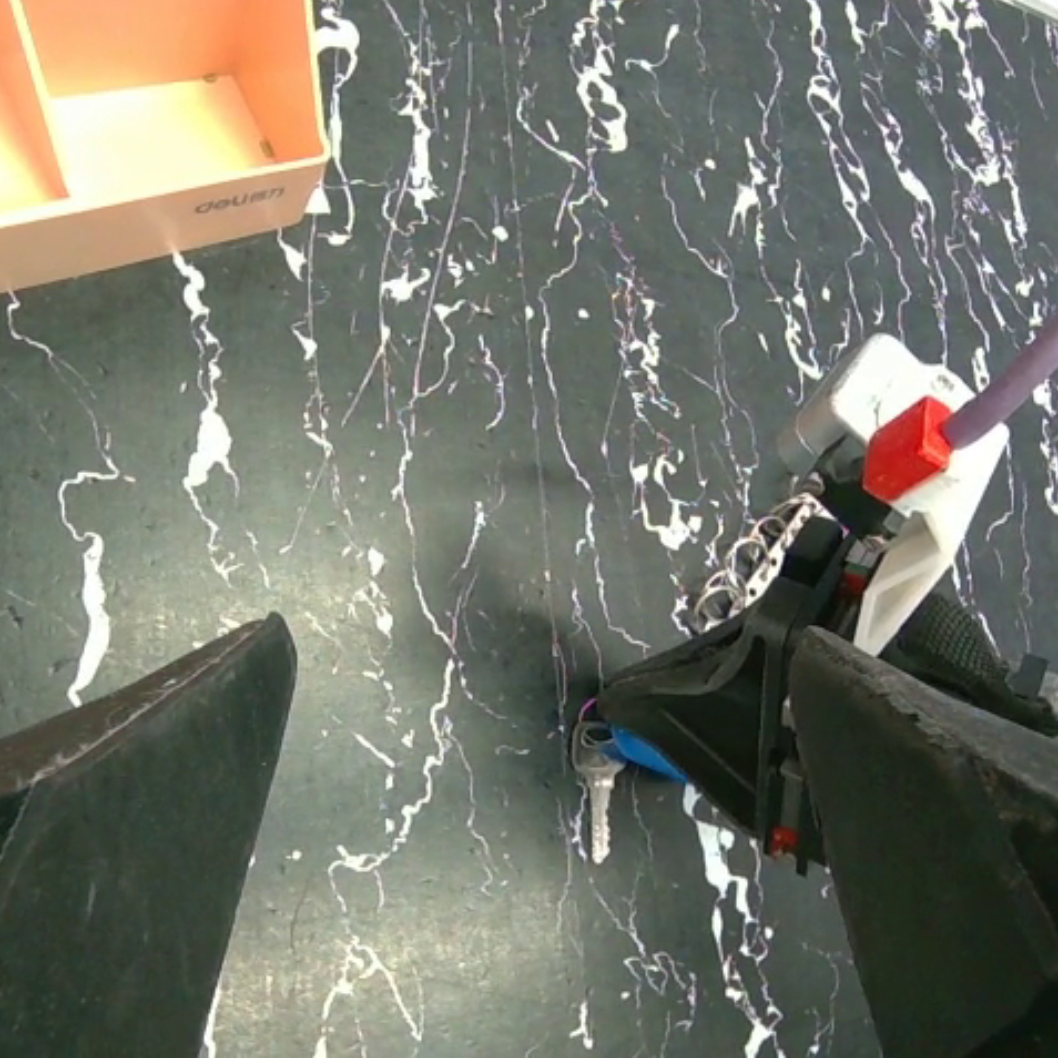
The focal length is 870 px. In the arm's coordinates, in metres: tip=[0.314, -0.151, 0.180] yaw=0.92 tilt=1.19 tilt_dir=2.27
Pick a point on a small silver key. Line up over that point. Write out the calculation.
Small silver key: at (602, 817)
Going straight down, the gripper lands at: (303, 699)
Gap right in the image ≈ 0.117 m
Gap up in the image ≈ -0.039 m
Image right, in the arm's axes = (cos(yaw), sin(yaw)) = (cos(0.92), sin(0.92)) = (0.606, 0.796)
Image up, in the arm's axes = (-sin(yaw), cos(yaw)) = (-0.796, 0.606)
Move = gap right × image right + gap up × image up = 0.117 × (0.606, 0.796) + (-0.039) × (-0.796, 0.606) = (0.102, 0.069) m
Goal = tip + move = (0.314, -0.151) + (0.102, 0.069) = (0.416, -0.082) m
Length of the move = √(0.102² + 0.069²) = 0.123 m
Lined up already (within 0.02 m)? 0.123 ≥ 0.02, so no
